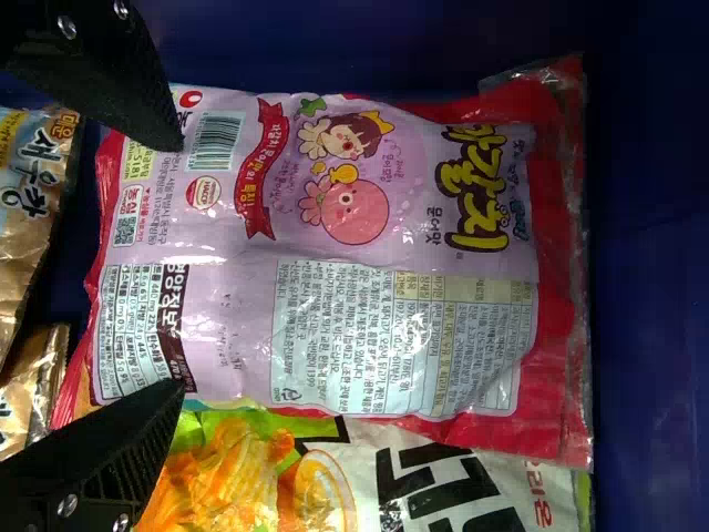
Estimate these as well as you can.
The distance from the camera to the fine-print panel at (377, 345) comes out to 164 millimetres.
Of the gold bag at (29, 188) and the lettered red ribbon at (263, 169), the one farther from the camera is the gold bag.
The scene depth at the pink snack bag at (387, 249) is 167 millimetres.
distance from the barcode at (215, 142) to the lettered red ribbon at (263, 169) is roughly 25 millimetres
